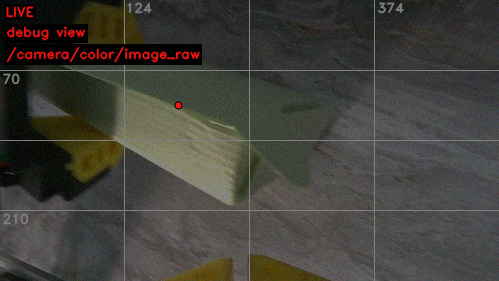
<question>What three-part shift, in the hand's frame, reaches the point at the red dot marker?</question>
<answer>left 0.021m, up 0.039m, forward 0.038m</answer>
